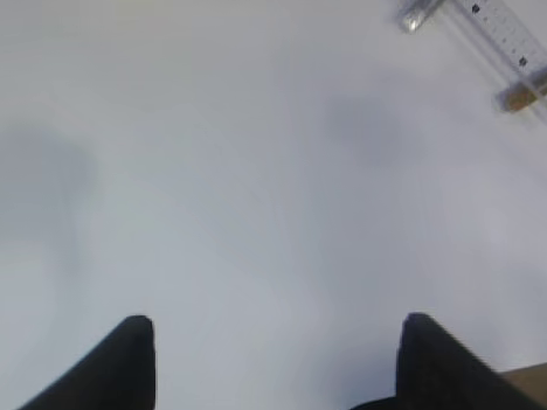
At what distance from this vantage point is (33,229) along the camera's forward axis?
340 millimetres

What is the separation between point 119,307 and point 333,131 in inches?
6.98

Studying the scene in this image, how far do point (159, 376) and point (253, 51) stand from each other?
214 mm

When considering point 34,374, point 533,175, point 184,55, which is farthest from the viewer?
point 533,175

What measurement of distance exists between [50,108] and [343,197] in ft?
0.629

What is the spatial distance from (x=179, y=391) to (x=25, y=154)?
0.170 meters

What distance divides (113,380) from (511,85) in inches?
15.48

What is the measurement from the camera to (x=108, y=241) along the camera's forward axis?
34.8 cm

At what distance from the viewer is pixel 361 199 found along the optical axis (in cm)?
38.4

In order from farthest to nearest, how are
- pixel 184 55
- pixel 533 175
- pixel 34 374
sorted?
pixel 533 175 → pixel 184 55 → pixel 34 374

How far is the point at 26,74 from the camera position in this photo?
347mm

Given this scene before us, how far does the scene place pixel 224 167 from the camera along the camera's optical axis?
0.367m

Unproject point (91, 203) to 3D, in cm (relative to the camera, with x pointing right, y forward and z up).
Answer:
(-11.0, 34.8, 0.1)

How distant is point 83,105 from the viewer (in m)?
0.352

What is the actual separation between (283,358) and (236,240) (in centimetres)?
8.0

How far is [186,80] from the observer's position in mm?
367

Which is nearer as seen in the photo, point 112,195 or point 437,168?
point 112,195

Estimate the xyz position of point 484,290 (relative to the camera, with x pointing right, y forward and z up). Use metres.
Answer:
(0.144, 0.397, -0.058)

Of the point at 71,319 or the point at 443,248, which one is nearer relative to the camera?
the point at 71,319

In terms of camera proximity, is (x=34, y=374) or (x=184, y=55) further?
(x=184, y=55)

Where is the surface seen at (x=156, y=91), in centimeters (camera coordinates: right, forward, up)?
(-7.4, 36.2, 7.2)

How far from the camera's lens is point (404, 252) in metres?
0.387

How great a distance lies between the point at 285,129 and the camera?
1.237ft
